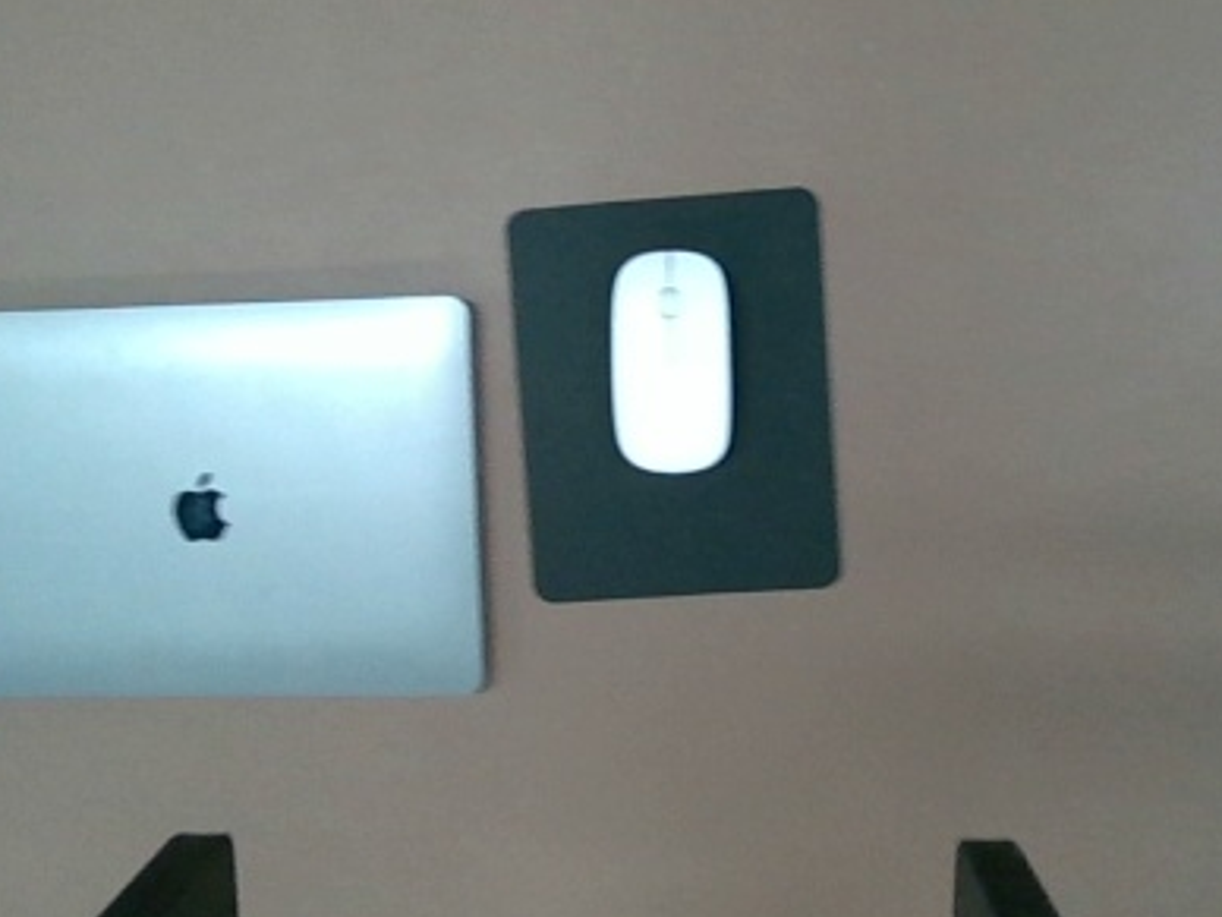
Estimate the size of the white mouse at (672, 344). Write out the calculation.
Real size ≈ 11.4 cm
Edges: (672, 250), (672, 474)
Apparent size = 474 - 250 = 224 px
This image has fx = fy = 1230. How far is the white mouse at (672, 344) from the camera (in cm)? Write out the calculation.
Depth = focal length × real size / apparent size = 1230 × 11.4 / 224 = 62.6 cm
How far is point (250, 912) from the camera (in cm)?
67.7
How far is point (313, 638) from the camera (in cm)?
65.8
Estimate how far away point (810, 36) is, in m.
0.624
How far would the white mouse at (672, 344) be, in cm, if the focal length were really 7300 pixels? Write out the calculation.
Depth = focal length × real size / apparent size = 7300 × 11.4 / 224 = 371.5 cm
